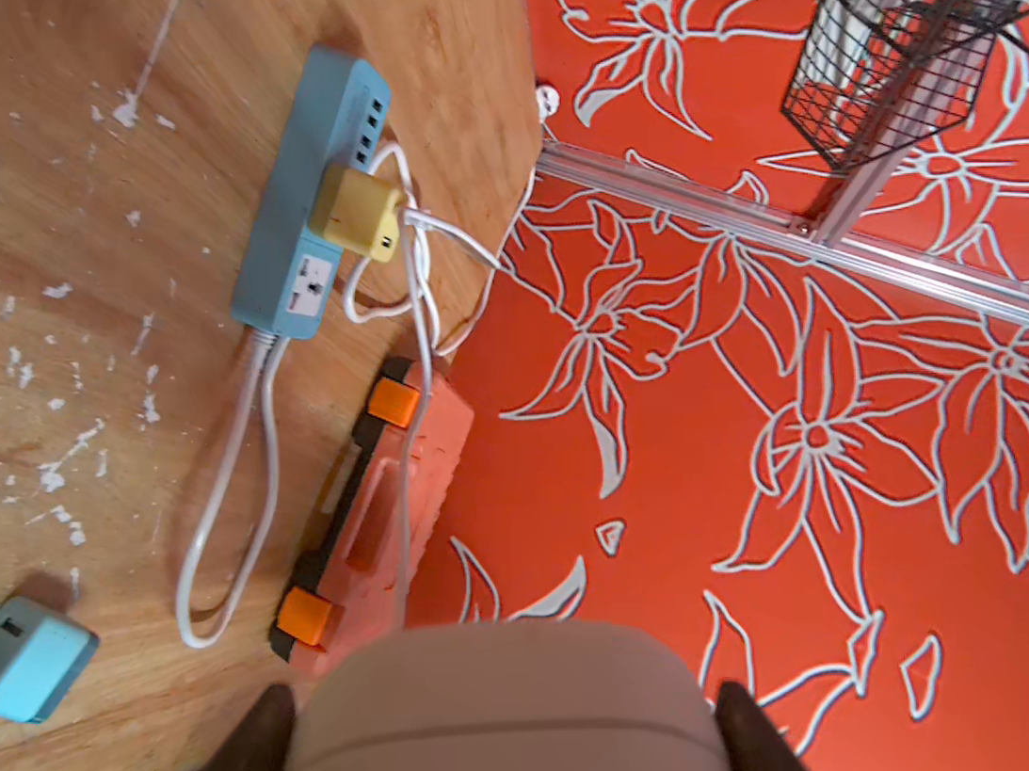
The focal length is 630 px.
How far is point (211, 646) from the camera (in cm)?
47.5
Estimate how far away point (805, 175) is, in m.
0.769
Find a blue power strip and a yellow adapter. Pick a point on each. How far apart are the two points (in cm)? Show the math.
Blue power strip: pixel (344, 95), depth ≈ 36.1 cm
Yellow adapter: pixel (356, 204), depth ≈ 35.6 cm
Offset across the image ≈ 6.0 cm
Depth offset = 36.1 - 35.6 = 0.5 cm
Total distance = √(offset across the image² + depth offset²) = √(6.0² + 0.5²) = 6.0 cm
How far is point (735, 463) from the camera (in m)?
0.804
